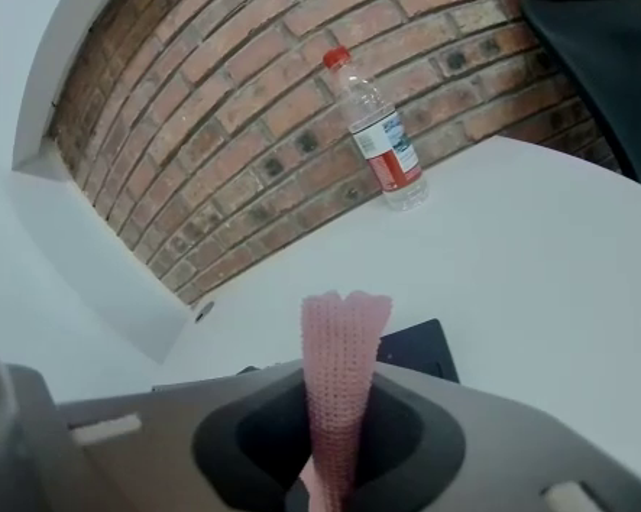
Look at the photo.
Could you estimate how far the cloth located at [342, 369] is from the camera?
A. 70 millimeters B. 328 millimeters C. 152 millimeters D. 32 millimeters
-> A.
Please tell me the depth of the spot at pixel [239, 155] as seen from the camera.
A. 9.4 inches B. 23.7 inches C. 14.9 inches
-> C.
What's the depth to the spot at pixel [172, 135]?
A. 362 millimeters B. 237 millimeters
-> A.
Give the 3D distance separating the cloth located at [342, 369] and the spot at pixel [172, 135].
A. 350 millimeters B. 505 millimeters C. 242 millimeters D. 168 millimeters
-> B.
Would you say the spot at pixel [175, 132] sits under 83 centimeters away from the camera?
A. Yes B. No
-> A.
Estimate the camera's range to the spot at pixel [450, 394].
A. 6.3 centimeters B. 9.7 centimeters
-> A.
